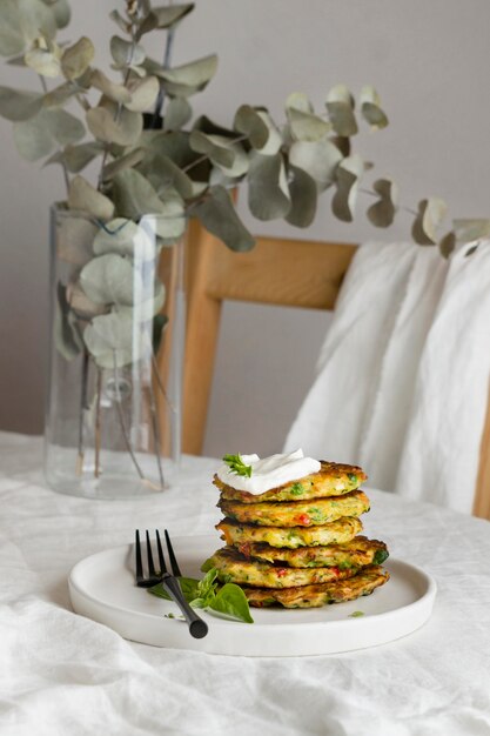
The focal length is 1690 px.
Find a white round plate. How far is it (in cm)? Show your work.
Pixel: (269, 628)
Opposite edges: (72, 596), (424, 621)
Size in pixels = √((424 − 72)² + (621 − 596)²) = 353 px
True size ≈ 21.0 cm
Depth = focal length × true size ÷ size in pixels = 1690 × 21.0 ÷ 353 = 100.5 cm
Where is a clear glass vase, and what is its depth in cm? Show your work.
Pixel: (115, 355)
Opposite edges: (111, 496), (118, 219)
Size in pixels = √((118 − 111)² + (496 − 219)²) = 277 px
True size ≈ 24.1 cm
Depth = focal length × true size ÷ size in pixels = 1690 × 24.1 ÷ 277 = 147.0 cm
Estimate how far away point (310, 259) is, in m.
1.778
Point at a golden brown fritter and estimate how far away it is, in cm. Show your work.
Pixel: (268, 571)
Opposite edges: (203, 564), (354, 574)
Size in pixels = √((354 − 203)² + (574 − 564)²) = 151 px
True size ≈ 9.1 cm
Depth = focal length × true size ÷ size in pixels = 1690 × 9.1 ÷ 151 = 101.8 cm
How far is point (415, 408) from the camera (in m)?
1.637
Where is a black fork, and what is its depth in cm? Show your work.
Pixel: (167, 580)
Opposite edges: (136, 529), (202, 636)
Size in pixels = √((202 − 136)² + (636 − 529)²) = 126 px
True size ≈ 7.5 cm
Depth = focal length × true size ÷ size in pixels = 1690 × 7.5 ÷ 126 = 100.6 cm
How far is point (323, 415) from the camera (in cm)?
173.9
